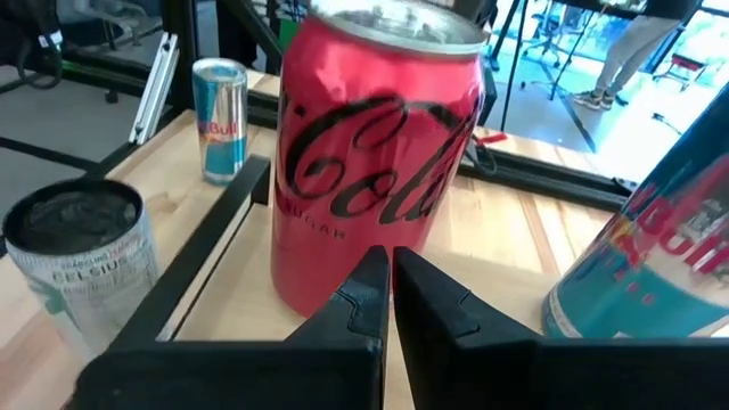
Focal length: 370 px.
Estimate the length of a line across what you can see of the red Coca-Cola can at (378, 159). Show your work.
True span ≈ 6.1 cm
Edges: (276, 152), (457, 165)
Span in pixels = √((457 − 276)² + (165 − 152)²) = 181 px
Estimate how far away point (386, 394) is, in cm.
14.6
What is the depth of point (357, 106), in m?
0.099
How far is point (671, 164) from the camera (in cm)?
13.0
